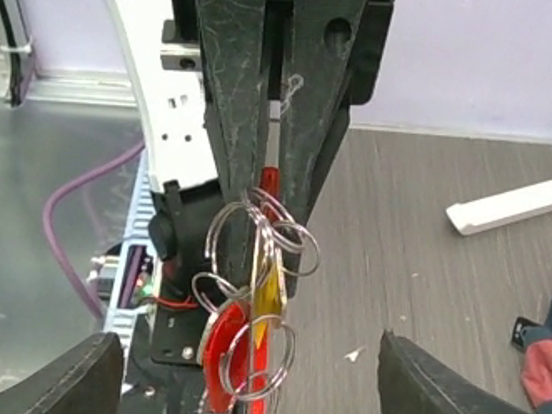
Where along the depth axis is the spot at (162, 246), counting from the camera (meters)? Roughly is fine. 0.55m
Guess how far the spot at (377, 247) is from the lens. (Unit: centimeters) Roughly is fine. 70cm
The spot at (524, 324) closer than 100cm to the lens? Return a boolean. true
